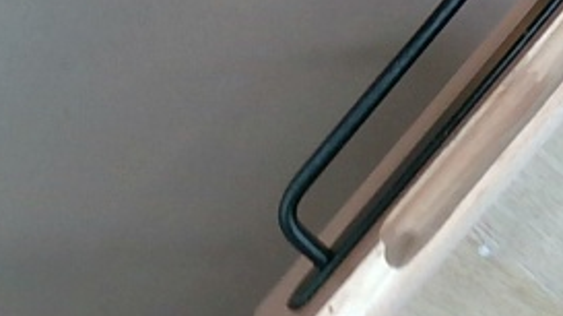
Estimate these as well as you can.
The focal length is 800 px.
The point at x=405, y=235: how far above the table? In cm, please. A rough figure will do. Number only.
32
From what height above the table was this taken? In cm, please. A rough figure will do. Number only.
56
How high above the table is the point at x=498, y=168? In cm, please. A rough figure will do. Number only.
31
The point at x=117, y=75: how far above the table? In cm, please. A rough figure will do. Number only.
0
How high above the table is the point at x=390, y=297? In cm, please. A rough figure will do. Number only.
32
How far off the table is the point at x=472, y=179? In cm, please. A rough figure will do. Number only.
31
